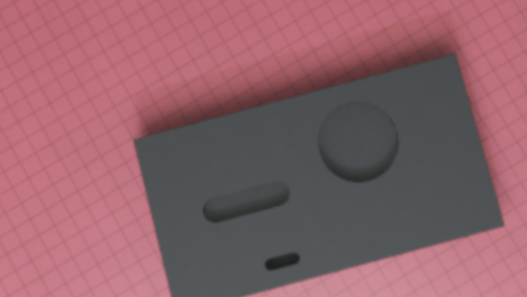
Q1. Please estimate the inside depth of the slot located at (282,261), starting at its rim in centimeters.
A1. 1

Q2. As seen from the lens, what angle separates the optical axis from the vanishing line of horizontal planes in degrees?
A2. 85

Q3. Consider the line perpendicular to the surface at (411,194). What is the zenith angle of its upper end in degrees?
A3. 0

